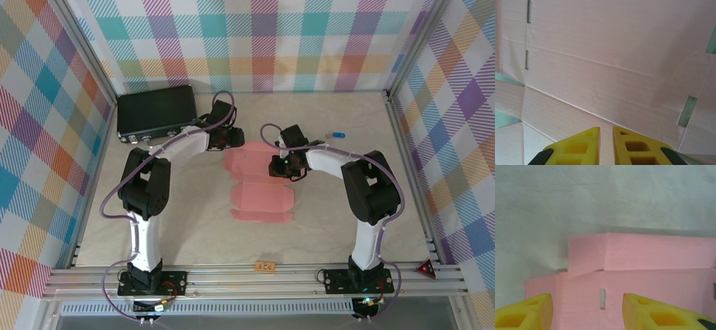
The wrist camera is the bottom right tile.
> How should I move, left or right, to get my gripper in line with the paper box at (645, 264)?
right
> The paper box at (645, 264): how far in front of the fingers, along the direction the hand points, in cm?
8.8
